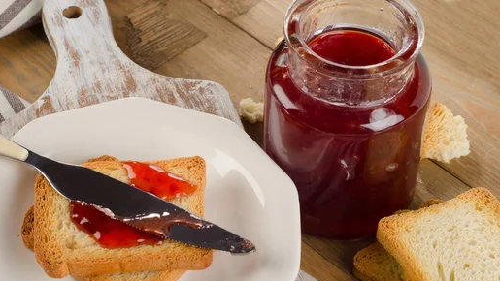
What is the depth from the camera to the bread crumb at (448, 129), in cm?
77.7
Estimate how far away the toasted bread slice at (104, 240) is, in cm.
67.7
